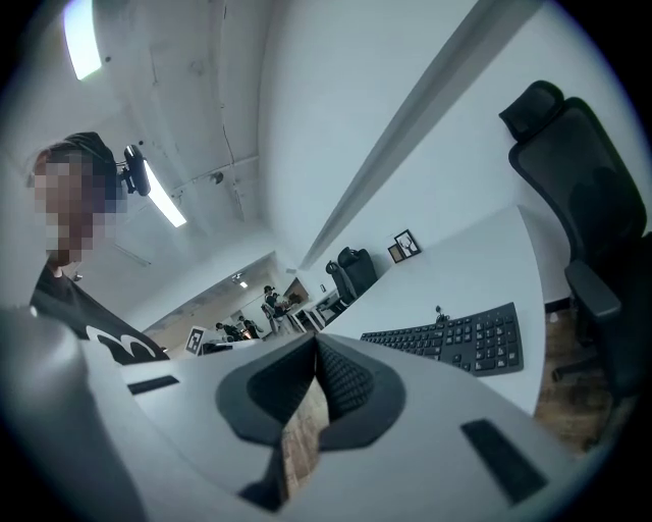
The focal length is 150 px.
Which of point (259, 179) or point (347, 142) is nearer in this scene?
point (347, 142)

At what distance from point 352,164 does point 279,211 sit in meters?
1.632

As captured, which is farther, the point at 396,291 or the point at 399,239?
the point at 399,239

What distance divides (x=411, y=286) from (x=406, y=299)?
0.336ft

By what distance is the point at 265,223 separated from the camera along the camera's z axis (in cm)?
322.1

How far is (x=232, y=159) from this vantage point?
69.01 inches

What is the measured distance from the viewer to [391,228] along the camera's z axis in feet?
3.842

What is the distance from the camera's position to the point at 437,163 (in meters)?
0.672

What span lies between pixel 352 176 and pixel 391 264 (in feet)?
2.730

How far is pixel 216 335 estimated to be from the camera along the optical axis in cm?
28.0

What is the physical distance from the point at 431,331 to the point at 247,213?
344.5cm

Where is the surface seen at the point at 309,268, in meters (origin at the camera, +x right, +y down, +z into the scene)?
(-0.312, 0.193, 3.007)

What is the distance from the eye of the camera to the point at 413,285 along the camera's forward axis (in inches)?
25.43

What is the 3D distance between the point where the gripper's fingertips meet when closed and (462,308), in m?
0.419

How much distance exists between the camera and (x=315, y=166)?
4.205 feet

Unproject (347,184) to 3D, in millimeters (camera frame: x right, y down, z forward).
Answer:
(178, -582, 1122)

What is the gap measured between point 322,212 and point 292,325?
3.036 meters

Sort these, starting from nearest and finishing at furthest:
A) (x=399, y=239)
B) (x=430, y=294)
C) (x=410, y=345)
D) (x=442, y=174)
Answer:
(x=410, y=345) → (x=430, y=294) → (x=442, y=174) → (x=399, y=239)

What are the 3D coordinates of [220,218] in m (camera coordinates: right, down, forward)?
(-2.090, -0.804, 2.689)

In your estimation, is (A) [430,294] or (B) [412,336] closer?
(B) [412,336]

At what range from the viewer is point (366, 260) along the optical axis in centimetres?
141.5

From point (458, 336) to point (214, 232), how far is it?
380.3cm

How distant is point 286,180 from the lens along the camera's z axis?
175.1 cm

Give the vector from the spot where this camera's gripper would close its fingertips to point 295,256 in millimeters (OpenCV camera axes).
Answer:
(-523, -97, 2666)

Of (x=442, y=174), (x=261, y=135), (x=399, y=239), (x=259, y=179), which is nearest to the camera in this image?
(x=442, y=174)

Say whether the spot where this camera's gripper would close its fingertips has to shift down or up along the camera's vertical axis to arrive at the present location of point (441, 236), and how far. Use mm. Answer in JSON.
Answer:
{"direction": "up", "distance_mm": 204}

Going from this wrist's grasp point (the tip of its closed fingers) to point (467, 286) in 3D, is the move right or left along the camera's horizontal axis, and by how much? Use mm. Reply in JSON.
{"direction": "right", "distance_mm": 428}
